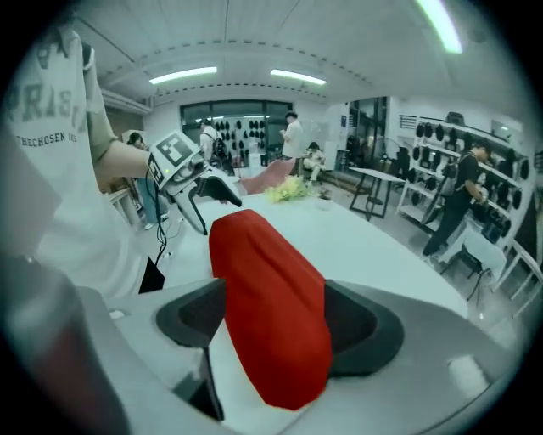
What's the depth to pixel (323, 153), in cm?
397.1 cm.

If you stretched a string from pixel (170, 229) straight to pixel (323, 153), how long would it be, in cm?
476.8 cm.

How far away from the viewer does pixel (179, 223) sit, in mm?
1905 mm.

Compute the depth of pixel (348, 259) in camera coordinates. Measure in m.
0.266 m.

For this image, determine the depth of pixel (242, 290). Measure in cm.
19.3 cm.

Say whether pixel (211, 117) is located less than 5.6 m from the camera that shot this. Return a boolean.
True

